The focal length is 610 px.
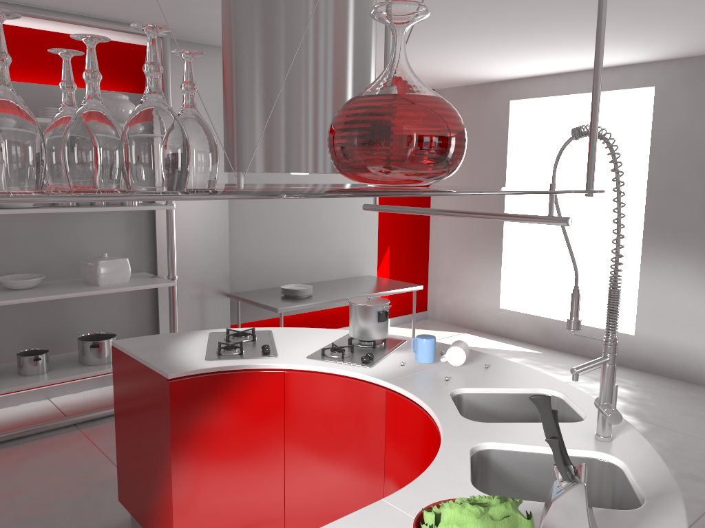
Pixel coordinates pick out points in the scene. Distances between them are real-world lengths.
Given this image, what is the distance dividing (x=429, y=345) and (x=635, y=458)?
921mm

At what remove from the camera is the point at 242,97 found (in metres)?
2.36

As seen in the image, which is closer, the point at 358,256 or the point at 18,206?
the point at 18,206

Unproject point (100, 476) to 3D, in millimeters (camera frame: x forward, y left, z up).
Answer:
(3325, 1370, -1160)

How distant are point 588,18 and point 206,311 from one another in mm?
3372

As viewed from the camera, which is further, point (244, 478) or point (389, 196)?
point (244, 478)

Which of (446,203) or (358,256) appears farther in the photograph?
(446,203)

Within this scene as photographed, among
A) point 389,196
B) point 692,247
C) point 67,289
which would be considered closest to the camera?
point 389,196

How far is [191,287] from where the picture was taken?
4711mm

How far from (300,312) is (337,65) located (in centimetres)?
344

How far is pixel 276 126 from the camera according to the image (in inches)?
91.2

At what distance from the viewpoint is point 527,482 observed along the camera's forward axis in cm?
177

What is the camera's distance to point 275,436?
8.29ft

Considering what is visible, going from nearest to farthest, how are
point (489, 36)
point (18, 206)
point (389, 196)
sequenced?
point (389, 196) < point (18, 206) < point (489, 36)

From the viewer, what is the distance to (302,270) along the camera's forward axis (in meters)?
5.49

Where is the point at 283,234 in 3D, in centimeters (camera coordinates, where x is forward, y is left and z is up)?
(530, 60, 25)

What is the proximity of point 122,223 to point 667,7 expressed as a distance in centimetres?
372

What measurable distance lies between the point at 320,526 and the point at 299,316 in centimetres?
342

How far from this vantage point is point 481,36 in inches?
165

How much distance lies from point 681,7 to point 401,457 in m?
2.95

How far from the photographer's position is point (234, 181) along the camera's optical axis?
4926 millimetres

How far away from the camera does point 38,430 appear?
3.84 meters

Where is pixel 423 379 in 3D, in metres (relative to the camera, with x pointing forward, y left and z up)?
(2.32, -0.27, -0.44)
